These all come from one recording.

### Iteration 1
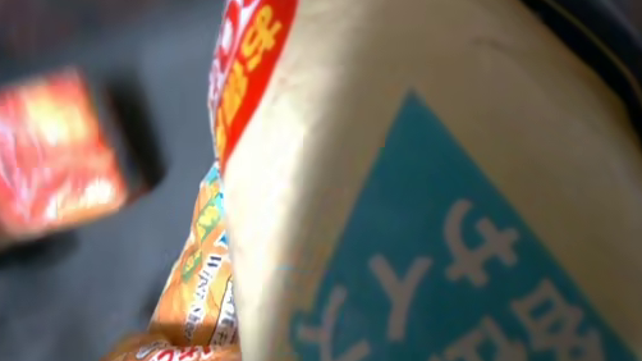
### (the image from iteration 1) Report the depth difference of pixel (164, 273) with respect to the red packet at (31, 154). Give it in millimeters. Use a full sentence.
The range offset of pixel (164, 273) beyond the red packet at (31, 154) is 29 millimeters.


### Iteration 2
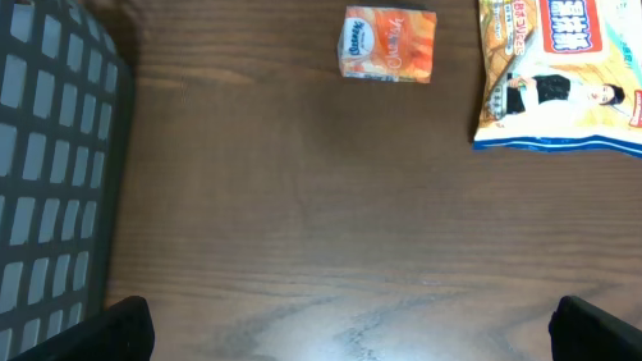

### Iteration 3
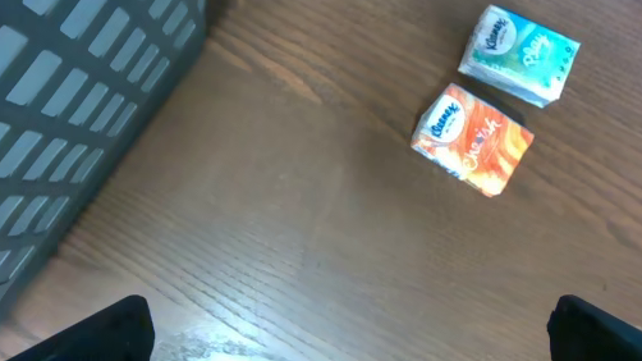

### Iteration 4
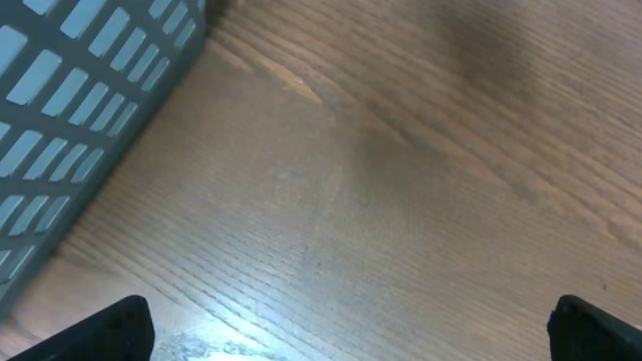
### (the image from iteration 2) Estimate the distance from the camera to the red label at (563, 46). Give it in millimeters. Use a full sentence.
Measured from the camera, the red label at (563, 46) is 297 millimeters away.


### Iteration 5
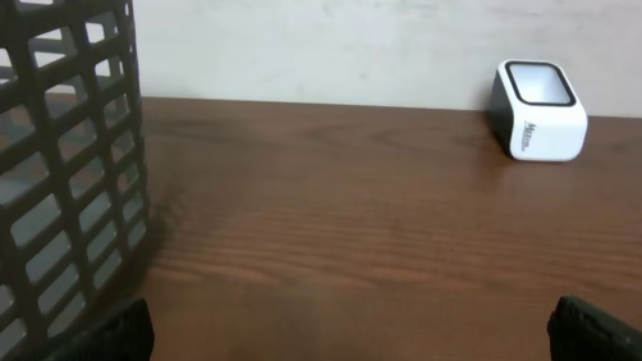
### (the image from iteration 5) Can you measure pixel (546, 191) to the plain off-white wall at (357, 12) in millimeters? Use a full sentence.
The Euclidean distance from pixel (546, 191) to the plain off-white wall at (357, 12) measures 328 millimeters.

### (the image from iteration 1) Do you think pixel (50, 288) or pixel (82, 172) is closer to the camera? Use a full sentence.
Looking at pixel (50, 288) and pixel (82, 172), what sits nearer the lens is pixel (82, 172).

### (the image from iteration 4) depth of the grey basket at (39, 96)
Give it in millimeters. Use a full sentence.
The distance from the camera to the grey basket at (39, 96) is 194 millimeters.

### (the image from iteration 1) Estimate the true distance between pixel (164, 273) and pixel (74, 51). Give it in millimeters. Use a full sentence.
Measured in 3D, the distance from pixel (164, 273) to pixel (74, 51) is 103 millimeters.

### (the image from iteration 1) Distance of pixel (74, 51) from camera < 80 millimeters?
no

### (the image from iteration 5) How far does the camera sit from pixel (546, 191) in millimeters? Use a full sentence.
Relative to the camera, pixel (546, 191) sits at a depth of 432 millimeters.

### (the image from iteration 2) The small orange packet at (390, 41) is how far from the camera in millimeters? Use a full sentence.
The distance from the camera to the small orange packet at (390, 41) comes out to 323 millimeters.

